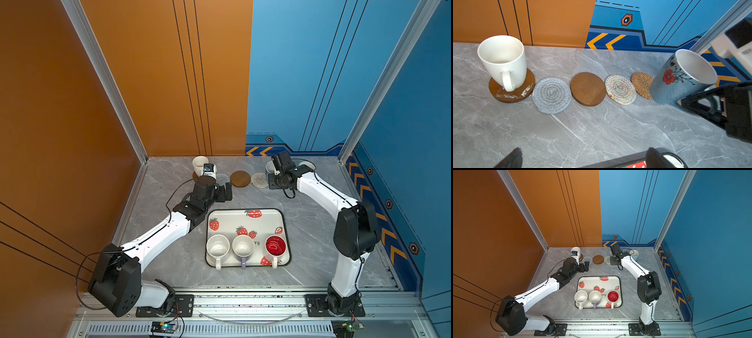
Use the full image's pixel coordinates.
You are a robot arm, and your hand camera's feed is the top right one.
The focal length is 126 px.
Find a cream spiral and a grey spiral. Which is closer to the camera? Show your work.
Cream spiral: at (620, 89), depth ≈ 40.6 cm
Grey spiral: at (552, 95), depth ≈ 34.2 cm
Compare the depths: 34.2 < 40.6
Answer: grey spiral
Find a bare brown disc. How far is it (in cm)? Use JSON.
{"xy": [588, 89], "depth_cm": 37.3}
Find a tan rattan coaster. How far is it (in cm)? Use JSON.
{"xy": [641, 85], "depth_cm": 44.1}
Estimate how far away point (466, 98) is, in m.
0.299
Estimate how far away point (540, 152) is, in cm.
26.9
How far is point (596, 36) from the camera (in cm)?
49.6
